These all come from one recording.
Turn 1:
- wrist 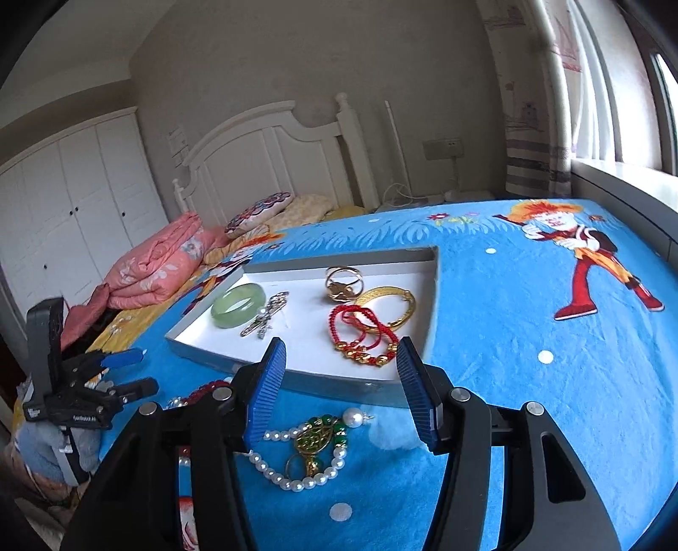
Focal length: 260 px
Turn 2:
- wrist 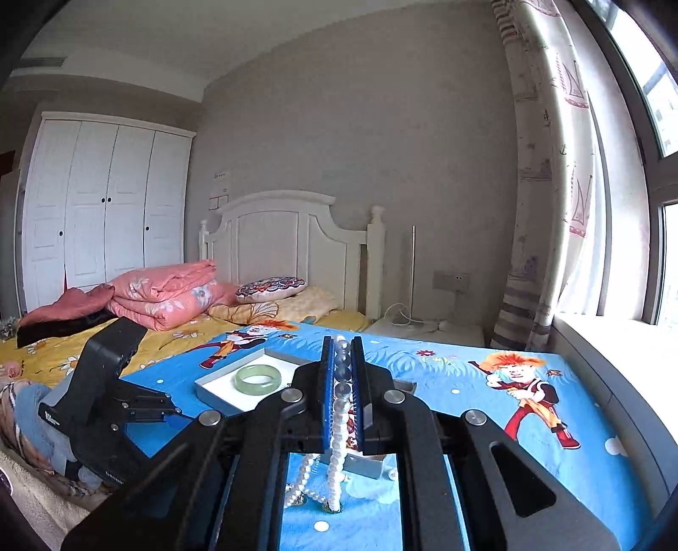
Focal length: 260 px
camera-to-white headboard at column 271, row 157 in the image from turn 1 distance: 127 cm
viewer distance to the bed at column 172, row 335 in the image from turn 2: 96 cm
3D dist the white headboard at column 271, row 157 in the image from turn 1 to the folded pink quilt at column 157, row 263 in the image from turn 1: 80 cm
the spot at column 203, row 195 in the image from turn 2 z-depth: 200 cm
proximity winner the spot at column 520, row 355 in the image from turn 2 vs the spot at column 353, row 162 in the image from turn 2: the spot at column 520, row 355 in the image from turn 2
